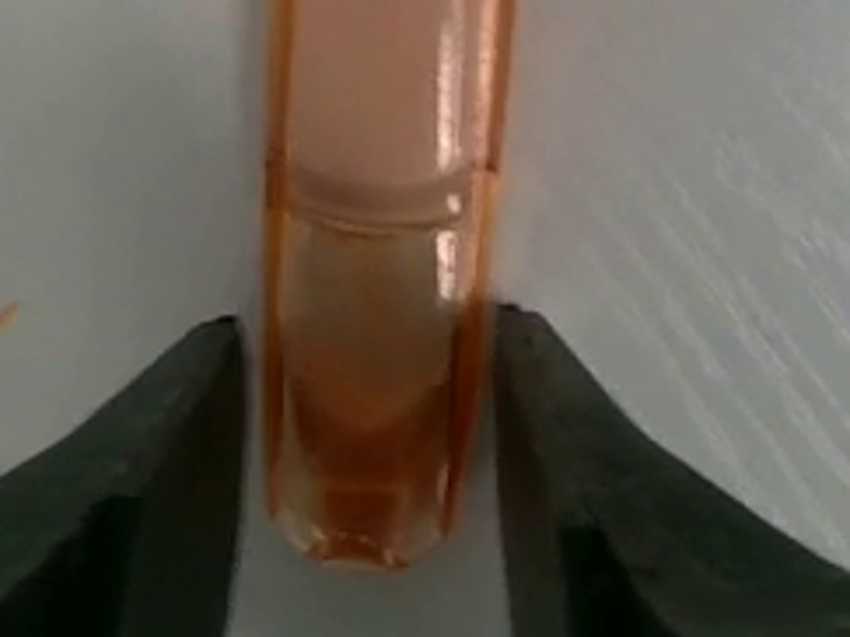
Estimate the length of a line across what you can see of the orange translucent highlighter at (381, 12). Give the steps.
True size ≈ 2.5 cm
Edges: (274, 9), (509, 17)
Size in the image = √((509 − 274)² + (17 − 9)²) = 235 px
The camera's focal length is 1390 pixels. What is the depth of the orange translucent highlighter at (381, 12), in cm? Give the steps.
Distance from the camera = focal length × true size / size in the image = 1390 × 2.5 / 235 = 14.8 cm
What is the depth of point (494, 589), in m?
0.15
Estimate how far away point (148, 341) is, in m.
0.15
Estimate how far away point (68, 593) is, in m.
0.08
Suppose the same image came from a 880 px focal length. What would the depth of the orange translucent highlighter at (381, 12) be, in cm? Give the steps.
Distance from the camera = focal length × true size / size in the image = 880 × 2.5 / 235 = 9.4 cm
